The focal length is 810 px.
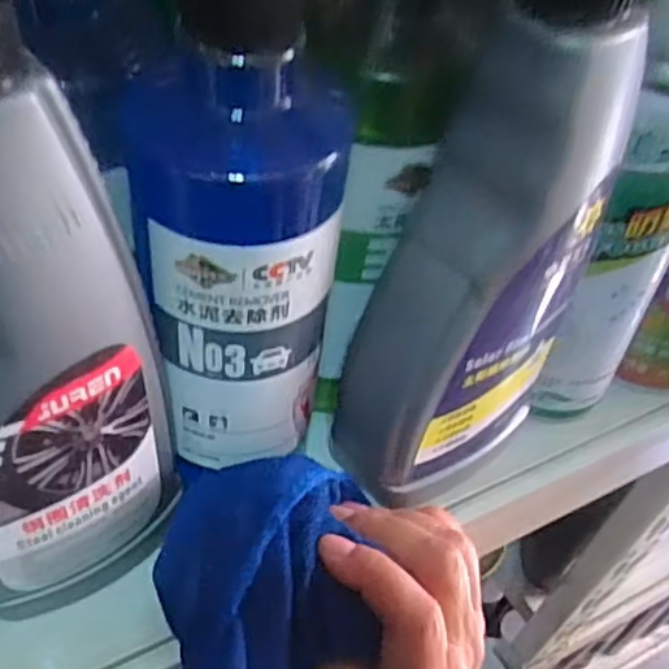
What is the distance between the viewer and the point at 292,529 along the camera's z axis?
266mm

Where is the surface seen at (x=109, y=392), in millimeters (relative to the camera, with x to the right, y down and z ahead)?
(-66, 17, 233)

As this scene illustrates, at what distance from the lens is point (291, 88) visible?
22.6 centimetres

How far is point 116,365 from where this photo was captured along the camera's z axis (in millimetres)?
231

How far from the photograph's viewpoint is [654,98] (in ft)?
0.905

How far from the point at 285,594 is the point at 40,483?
3.39 inches

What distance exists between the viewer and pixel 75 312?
0.209 m

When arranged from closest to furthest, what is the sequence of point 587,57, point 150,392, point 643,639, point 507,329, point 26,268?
1. point 26,268
2. point 587,57
3. point 150,392
4. point 507,329
5. point 643,639

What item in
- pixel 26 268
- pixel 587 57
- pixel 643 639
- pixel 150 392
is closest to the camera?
pixel 26 268

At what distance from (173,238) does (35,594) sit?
0.458ft

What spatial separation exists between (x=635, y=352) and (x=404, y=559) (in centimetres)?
16.4

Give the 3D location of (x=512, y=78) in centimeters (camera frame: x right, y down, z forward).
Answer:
(4.7, -6.8, 23.6)

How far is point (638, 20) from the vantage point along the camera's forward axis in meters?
0.236

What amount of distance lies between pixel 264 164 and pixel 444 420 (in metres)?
0.120

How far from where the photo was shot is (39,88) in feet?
0.590

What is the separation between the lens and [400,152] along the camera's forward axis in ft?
0.909

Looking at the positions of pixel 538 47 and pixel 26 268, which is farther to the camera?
pixel 538 47

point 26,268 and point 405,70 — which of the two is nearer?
point 26,268

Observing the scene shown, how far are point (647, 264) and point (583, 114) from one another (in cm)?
9.8

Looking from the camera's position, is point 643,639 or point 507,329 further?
point 643,639

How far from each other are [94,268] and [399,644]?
0.156 meters

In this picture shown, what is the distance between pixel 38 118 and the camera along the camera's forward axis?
179mm

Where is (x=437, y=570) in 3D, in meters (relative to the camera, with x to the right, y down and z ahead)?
(0.036, 0.082, 0.278)
